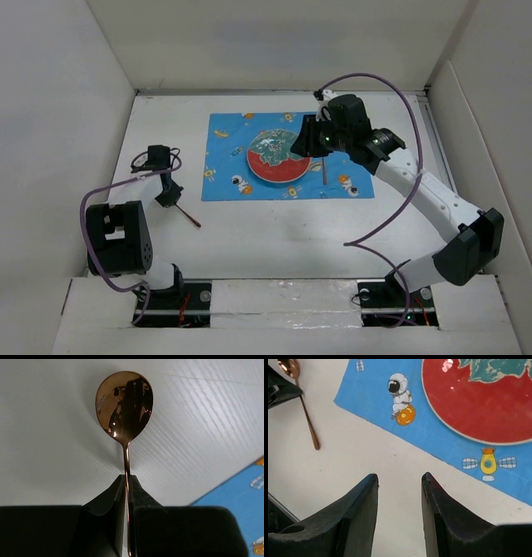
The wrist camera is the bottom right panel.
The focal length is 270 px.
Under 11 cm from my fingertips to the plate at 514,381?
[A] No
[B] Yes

A

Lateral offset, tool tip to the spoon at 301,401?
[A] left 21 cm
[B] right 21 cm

A

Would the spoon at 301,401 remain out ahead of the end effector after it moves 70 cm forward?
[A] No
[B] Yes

A

